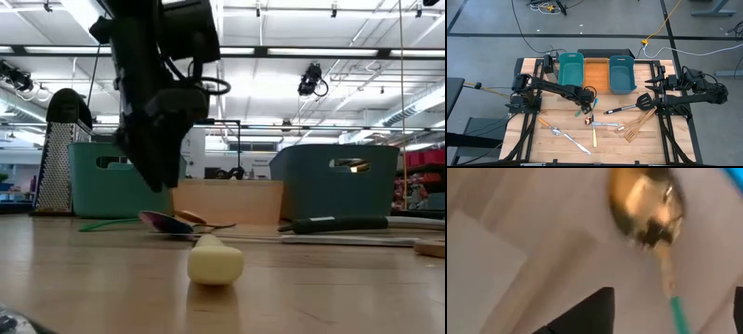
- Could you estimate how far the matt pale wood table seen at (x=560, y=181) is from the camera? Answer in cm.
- 15.2 cm
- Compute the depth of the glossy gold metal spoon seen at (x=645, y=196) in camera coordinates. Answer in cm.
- 13.9 cm
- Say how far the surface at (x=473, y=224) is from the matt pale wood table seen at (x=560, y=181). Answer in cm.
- 4.7 cm
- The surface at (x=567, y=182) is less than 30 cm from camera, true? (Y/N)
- Y
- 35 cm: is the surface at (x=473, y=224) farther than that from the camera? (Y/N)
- N
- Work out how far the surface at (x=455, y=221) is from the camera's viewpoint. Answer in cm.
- 16.0 cm
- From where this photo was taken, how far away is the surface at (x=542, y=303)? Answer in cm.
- 15.9 cm
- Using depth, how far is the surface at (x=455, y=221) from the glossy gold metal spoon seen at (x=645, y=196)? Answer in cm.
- 9.2 cm
